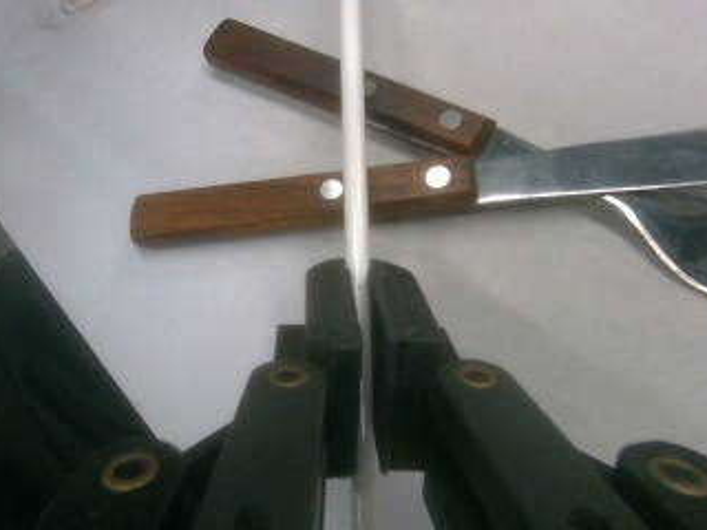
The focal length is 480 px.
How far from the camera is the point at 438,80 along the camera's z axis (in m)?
0.148

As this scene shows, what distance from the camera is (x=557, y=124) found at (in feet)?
0.450

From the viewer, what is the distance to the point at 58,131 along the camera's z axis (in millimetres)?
165

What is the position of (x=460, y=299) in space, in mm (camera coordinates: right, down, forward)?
(27, 9, 123)

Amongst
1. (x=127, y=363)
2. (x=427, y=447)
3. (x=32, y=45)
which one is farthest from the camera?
(x=32, y=45)

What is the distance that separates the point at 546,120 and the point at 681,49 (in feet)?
0.136

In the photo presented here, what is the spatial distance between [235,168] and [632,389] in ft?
0.394

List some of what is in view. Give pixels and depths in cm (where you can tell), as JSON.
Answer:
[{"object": "thin white stick", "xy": [352, 133], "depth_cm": 11.3}, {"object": "knife", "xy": [420, 184], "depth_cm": 12.4}, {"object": "fork", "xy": [365, 93]}, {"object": "white table", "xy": [120, 100], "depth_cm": 16.6}]

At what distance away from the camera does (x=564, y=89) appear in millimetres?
141

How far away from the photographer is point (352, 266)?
0.324 feet

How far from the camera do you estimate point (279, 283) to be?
0.432 ft

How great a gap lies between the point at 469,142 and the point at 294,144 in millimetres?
52

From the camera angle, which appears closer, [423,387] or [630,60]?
[423,387]

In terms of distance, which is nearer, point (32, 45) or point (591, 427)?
point (591, 427)

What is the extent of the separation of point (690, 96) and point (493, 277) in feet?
0.239

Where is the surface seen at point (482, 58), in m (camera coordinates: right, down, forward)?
(0.039, -0.063, 0.149)

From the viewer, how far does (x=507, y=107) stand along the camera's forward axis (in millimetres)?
142

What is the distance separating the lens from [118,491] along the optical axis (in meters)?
0.048
